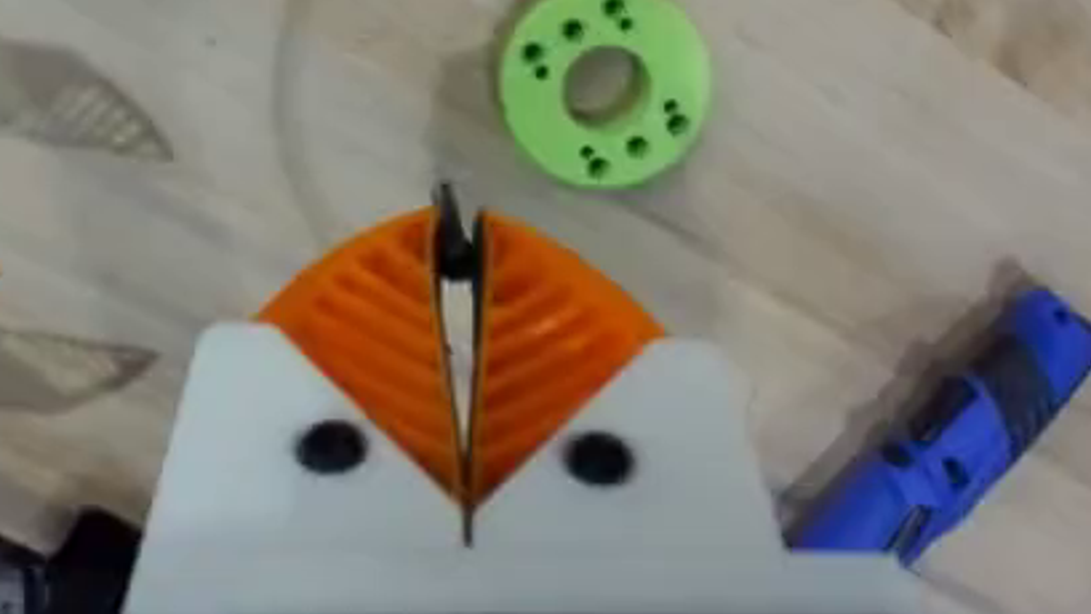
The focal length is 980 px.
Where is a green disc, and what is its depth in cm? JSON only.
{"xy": [598, 20], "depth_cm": 40.4}
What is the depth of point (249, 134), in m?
0.44
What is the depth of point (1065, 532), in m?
0.50
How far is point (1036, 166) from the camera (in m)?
0.44
